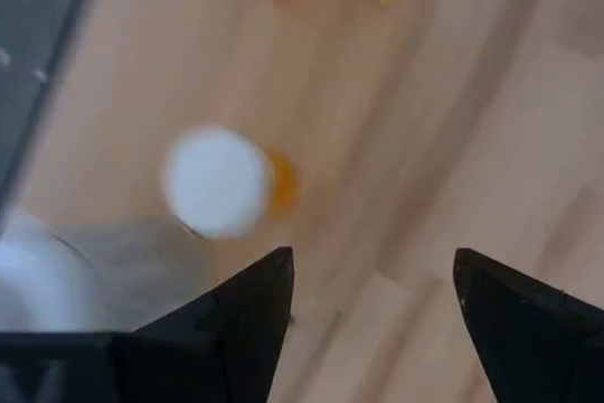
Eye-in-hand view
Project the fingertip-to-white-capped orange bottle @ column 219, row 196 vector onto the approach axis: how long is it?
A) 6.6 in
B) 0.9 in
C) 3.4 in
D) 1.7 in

D)

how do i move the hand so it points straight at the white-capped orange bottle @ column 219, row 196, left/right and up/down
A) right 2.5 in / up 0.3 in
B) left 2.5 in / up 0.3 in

B)

